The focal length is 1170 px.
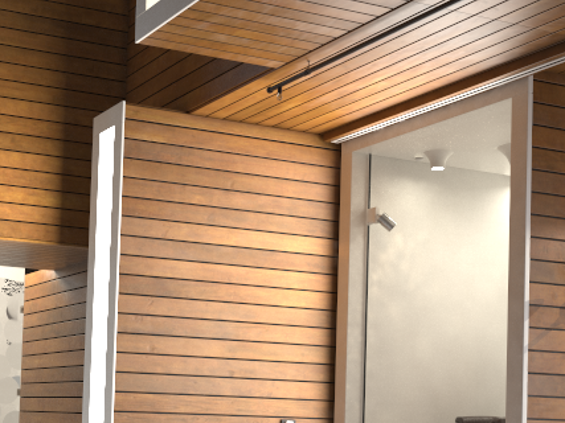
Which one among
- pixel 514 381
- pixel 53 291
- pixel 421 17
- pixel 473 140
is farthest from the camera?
pixel 53 291

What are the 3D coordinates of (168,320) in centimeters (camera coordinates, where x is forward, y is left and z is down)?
(806, 79, 75)

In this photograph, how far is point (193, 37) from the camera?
6.74 meters

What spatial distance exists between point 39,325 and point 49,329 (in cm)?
37

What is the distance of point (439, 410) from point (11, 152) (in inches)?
150

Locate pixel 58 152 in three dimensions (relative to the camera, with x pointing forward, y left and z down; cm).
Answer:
(908, 173, -46)

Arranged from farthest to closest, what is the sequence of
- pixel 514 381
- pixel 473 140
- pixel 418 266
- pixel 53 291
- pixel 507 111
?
pixel 53 291 > pixel 418 266 > pixel 473 140 > pixel 507 111 > pixel 514 381

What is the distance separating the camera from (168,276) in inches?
319

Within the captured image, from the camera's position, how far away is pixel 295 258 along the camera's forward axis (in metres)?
8.64

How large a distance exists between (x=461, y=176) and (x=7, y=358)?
5370 millimetres

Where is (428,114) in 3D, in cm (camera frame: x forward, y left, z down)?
(804, -96, -63)

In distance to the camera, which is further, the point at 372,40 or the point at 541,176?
the point at 541,176

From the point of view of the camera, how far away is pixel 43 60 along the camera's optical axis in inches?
360

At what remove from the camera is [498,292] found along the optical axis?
9.31 meters

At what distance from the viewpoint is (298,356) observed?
8.54m

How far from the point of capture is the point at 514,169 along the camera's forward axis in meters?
7.22

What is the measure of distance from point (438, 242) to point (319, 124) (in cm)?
133

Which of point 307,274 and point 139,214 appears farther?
point 307,274

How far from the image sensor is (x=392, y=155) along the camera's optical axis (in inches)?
350

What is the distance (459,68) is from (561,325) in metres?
1.65

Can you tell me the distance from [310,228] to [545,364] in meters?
2.33

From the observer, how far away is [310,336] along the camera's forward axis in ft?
28.3

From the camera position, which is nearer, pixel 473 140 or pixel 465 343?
pixel 473 140
